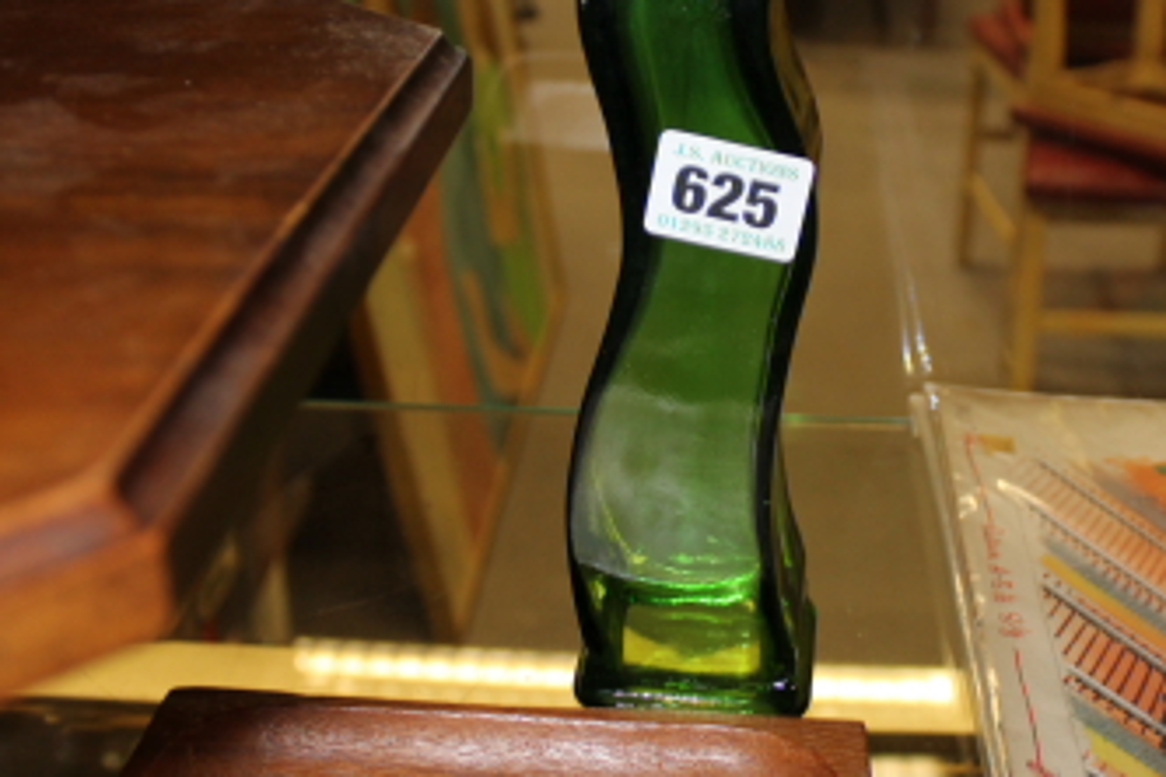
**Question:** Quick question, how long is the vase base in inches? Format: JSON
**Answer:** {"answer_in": 2.6}

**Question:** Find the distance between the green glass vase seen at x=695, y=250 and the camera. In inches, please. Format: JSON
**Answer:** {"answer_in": 22.6}

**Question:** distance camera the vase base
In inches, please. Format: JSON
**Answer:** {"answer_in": 23.8}

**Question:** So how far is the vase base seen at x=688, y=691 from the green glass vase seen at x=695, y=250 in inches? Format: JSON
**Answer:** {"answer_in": 5.1}

